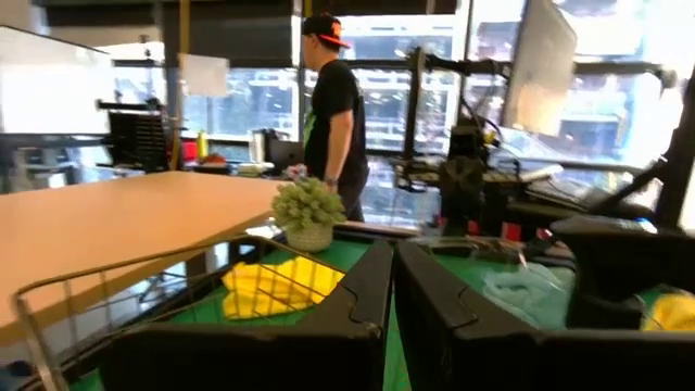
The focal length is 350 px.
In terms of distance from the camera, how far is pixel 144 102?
2329mm

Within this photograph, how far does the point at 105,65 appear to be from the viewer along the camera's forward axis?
381.9 centimetres

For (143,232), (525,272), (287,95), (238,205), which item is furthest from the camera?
(287,95)

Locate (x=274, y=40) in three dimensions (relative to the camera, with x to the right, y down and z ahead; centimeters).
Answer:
(-80.5, -166.7, 369.0)

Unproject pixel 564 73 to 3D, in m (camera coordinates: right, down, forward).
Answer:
(0.777, -0.456, 1.265)

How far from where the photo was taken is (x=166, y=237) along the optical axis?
732mm

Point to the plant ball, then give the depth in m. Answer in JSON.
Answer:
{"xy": [307, 209], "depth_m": 0.689}

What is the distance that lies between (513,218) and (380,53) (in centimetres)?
294.8

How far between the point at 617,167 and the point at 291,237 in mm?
3549

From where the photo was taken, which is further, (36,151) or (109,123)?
(36,151)

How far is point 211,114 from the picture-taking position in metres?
3.993

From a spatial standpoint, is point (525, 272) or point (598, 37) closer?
point (525, 272)

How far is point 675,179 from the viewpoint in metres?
0.608

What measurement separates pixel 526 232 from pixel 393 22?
3073 millimetres

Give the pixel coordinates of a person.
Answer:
(333, 109)

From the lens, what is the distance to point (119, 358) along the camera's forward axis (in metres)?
0.036

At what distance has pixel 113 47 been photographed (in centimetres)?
404.0

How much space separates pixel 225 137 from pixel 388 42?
2070mm

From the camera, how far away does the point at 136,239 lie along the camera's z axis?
709 millimetres
